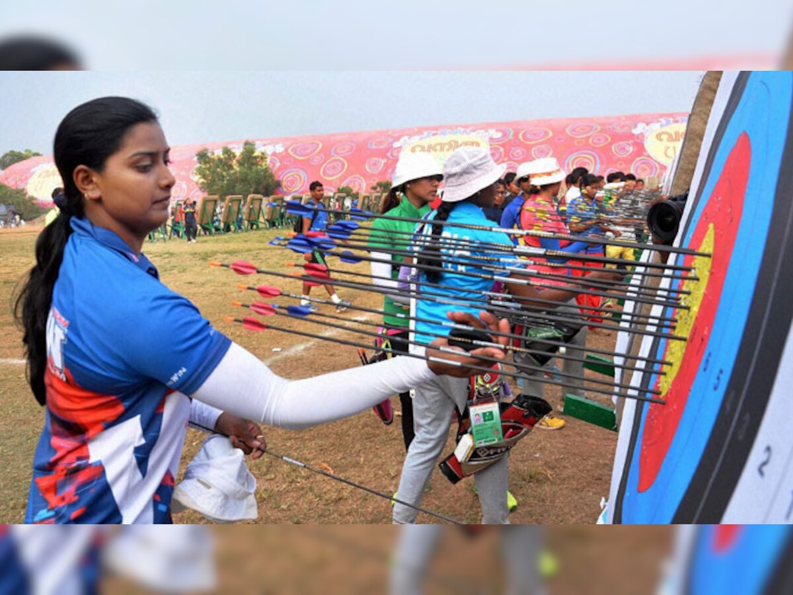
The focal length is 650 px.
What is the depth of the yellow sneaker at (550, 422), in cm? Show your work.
Edge pixels: (539, 421), (564, 426)
True size parallel to the image plane ≈ 13.3 cm
Size in the image = √((564 − 539)² + (426 − 421)²) = 25 px
Depth = focal length × true size ÷ size in the image = 650 × 13.3 ÷ 25 = 345.8 cm
